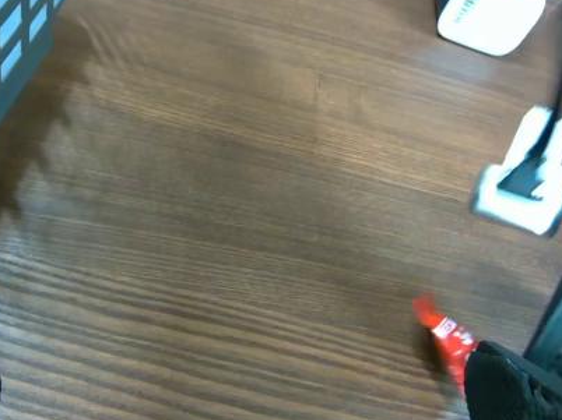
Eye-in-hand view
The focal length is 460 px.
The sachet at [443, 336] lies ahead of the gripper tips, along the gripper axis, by thirteen centimetres.
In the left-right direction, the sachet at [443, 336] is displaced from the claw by twelve centimetres right.
